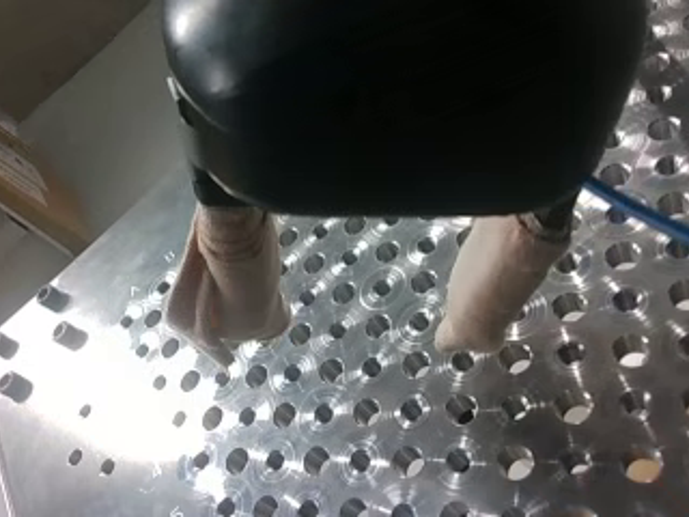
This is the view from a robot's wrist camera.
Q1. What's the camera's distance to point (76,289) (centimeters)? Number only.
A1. 29.0

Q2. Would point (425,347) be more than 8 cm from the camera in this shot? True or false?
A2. true

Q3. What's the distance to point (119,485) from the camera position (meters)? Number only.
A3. 0.216

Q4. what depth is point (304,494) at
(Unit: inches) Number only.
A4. 7.2

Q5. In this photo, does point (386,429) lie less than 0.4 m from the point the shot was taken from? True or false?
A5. true

